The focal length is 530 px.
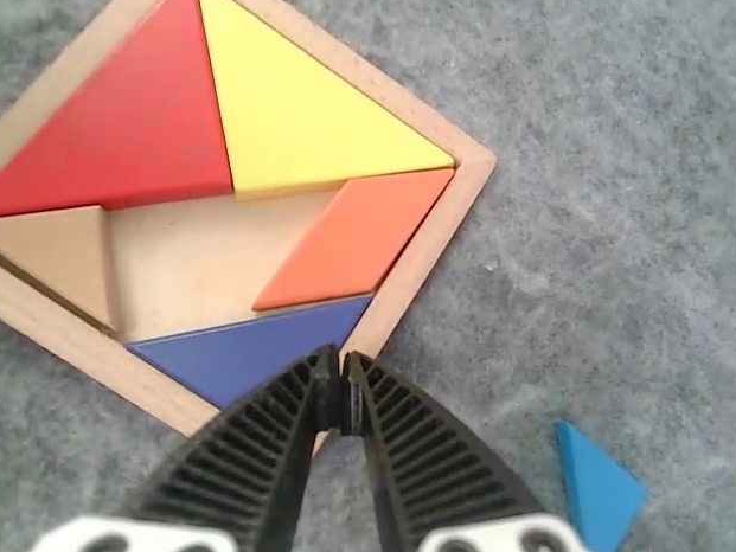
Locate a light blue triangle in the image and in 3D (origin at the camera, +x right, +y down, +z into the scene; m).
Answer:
(596, 486), at (0.072, 0.066, 0.166)

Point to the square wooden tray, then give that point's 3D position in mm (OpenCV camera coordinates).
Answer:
(472, 190), at (34, -28, 171)

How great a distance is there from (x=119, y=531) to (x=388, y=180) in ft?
0.392

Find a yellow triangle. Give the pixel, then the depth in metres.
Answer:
[294,107], 0.163 metres

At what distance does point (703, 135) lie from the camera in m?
0.205

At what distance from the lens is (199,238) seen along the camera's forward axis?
0.517 feet

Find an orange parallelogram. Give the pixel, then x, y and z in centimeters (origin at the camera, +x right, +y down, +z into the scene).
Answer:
[353,237], at (-0.4, -1.2, 16.0)

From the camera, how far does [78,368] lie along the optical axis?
0.148 m

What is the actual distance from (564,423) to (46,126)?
17.5 cm

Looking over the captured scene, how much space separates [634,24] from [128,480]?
237mm

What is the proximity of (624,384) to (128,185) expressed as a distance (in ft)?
0.549

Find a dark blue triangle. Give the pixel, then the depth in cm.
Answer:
(247, 355), 15.0 cm

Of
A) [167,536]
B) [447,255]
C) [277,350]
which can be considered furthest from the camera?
[447,255]

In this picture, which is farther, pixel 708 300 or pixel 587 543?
pixel 708 300

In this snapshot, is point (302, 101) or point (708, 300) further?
point (708, 300)

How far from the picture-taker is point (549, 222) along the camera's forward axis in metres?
0.184

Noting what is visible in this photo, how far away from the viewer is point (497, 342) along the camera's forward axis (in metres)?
0.173

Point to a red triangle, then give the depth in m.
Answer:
(122,124), 0.152 m

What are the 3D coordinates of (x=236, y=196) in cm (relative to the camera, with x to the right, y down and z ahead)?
(-3.9, -2.4, 15.9)

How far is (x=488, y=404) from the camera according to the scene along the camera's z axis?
0.554ft

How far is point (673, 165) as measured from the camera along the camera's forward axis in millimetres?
200

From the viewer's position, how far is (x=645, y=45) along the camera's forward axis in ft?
0.680

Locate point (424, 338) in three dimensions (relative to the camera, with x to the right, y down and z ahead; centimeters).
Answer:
(1.8, 2.0, 16.8)
